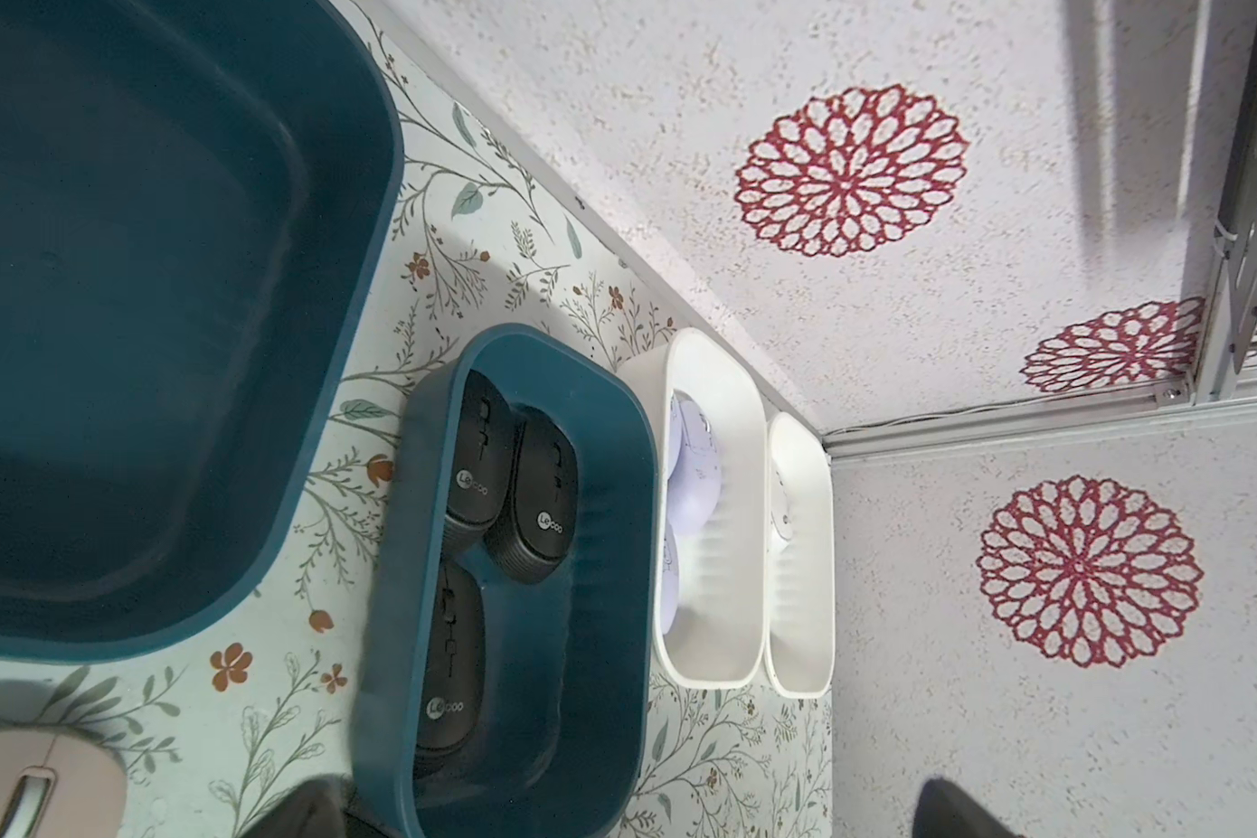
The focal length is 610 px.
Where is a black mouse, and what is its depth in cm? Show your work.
Position in the image: (529, 537)
Endpoints: (516, 579), (562, 432)
Span in pixels = √((562 - 516)² + (579 - 432)²) = 154 px
Physical span ≈ 9.3 cm
Distance from the camera = focal length × physical span / span in pixels = 610 × 9.3 / 154 = 36.8 cm
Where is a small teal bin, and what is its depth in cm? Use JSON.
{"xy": [529, 794], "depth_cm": 35.2}
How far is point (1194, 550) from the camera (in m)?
0.665
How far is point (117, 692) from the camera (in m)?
0.219
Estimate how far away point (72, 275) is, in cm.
22.4
